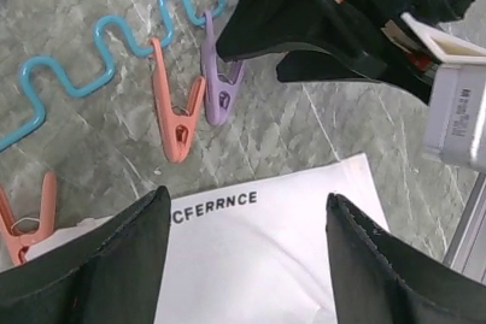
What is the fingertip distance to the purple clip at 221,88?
Approximately 178 mm.
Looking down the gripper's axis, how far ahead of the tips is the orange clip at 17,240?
Approximately 31 mm.
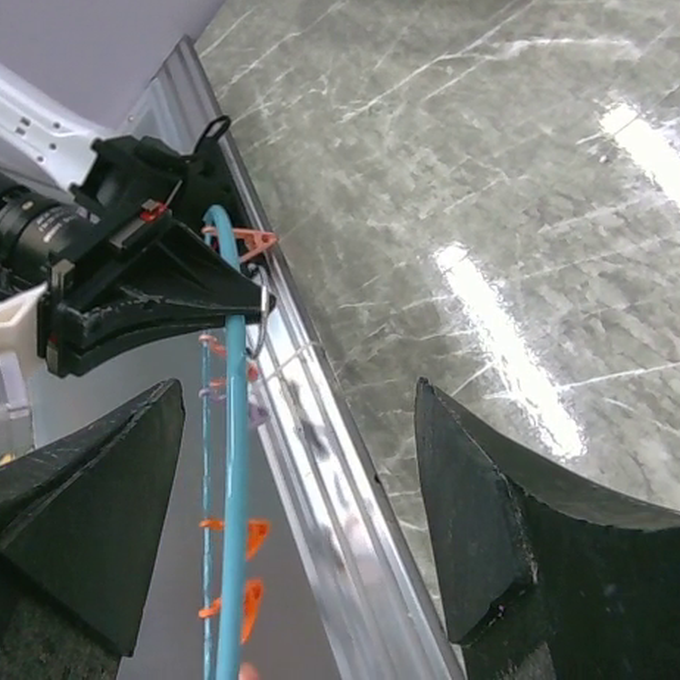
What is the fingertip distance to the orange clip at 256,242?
Approximately 439 mm.
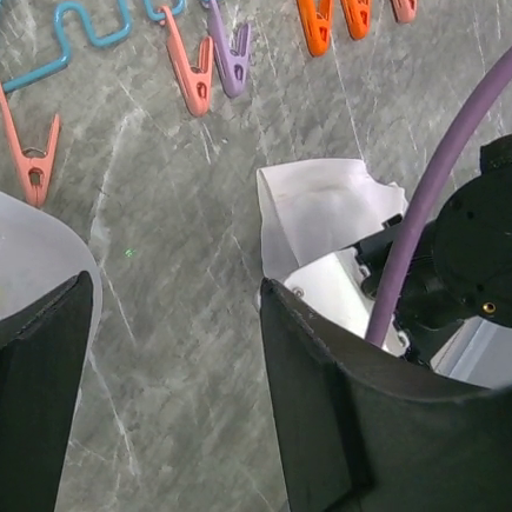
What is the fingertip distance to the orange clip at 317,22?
Approximately 324 mm.
